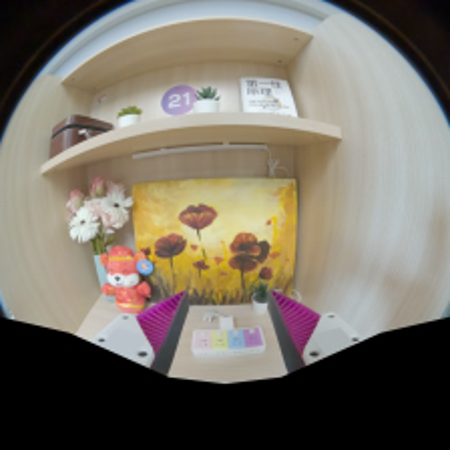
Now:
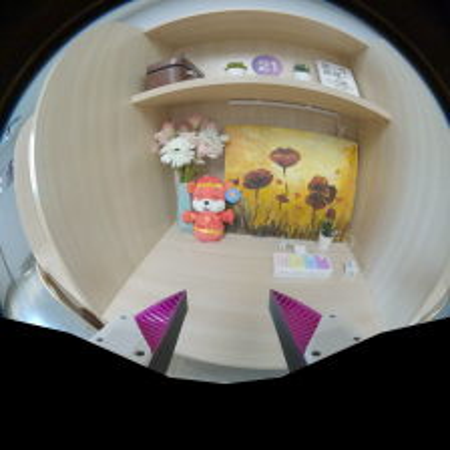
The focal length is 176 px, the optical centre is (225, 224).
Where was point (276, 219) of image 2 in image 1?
[198, 288]
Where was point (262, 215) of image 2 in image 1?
[181, 285]
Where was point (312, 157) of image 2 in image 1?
[232, 211]
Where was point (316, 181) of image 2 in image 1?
[240, 240]
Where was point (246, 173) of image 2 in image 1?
[156, 241]
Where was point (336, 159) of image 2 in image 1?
[266, 207]
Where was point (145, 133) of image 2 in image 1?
[57, 204]
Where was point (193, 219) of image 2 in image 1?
[113, 292]
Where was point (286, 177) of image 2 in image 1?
[201, 241]
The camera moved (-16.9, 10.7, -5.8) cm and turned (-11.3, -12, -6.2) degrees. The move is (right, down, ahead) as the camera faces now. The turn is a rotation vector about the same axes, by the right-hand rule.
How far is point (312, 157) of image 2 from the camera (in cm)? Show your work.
In image 1: (232, 211)
Lens distortion: too large to triangulate
Depth ~ 52.0 cm
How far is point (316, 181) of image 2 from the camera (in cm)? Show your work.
In image 1: (240, 240)
Lens distortion: too large to triangulate
Depth ~ 54.2 cm
